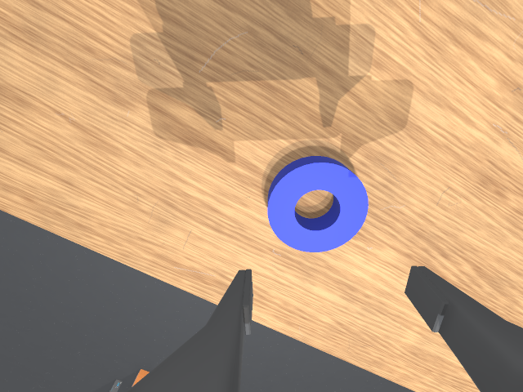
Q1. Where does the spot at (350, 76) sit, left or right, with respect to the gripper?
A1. right

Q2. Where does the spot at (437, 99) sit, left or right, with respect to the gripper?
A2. right

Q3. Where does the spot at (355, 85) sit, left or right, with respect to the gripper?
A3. right

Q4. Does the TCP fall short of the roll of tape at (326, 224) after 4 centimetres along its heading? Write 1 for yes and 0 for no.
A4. 1

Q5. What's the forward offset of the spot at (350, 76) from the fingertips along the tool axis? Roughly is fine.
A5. 9 centimetres

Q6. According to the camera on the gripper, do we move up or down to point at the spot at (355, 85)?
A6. up

